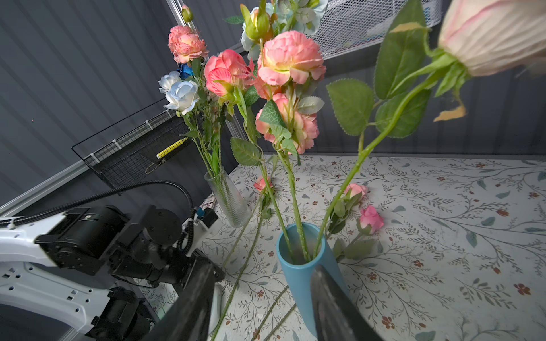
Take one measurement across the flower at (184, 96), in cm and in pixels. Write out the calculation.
Actual size ≈ 6.2 cm
Endpoints: (169, 90), (196, 101)
Size in the image = sqrt((196 - 169)^2 + (101 - 90)^2) = 29 px
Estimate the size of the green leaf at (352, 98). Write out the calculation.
Actual size ≈ 4.1 cm
Endpoints: (346, 79), (362, 131)
Size in the image = sqrt((362 - 346)^2 + (131 - 79)^2) = 54 px
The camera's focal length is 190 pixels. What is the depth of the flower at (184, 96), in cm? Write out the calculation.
Distance = focal length * actual size / size in the image = 190 * 6.2 / 29 = 40.6 cm
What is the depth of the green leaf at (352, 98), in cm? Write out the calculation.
Distance = focal length * actual size / size in the image = 190 * 4.1 / 54 = 14.4 cm
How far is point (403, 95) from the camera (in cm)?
13.8
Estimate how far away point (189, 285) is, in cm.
7.8
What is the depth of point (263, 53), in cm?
20.2
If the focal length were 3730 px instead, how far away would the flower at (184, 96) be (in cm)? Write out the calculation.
Distance = focal length * actual size / size in the image = 3730 * 6.2 / 29 = 797.4 cm
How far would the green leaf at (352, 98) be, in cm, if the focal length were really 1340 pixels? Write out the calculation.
Distance = focal length * actual size / size in the image = 1340 * 4.1 / 54 = 101.7 cm
